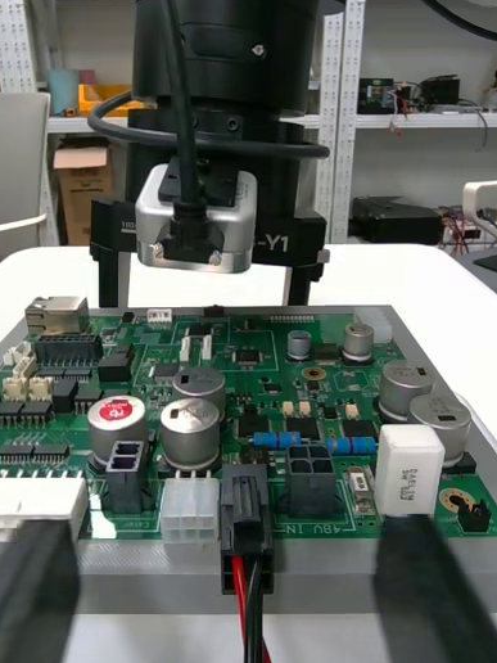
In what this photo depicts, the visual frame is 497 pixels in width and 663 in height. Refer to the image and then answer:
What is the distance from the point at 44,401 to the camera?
0.609 ft

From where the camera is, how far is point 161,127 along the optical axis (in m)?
0.23

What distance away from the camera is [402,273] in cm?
74.6

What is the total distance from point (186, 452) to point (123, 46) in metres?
2.77

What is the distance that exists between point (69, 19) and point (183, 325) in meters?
2.74

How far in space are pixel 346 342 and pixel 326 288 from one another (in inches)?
18.73

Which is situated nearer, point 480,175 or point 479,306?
point 479,306

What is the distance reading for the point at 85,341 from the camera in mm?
216

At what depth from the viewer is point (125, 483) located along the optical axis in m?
0.14

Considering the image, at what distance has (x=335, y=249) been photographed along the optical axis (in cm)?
84.5

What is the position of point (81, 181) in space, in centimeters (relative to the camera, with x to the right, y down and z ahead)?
(-78.8, -70.8, 232.4)

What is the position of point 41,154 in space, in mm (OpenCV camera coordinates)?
(-509, -436, 1204)

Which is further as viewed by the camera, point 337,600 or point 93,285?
point 93,285

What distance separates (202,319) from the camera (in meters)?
0.26

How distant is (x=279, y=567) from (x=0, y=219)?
1.38 meters

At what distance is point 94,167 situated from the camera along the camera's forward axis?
7.538ft

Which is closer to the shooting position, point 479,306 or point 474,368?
point 474,368

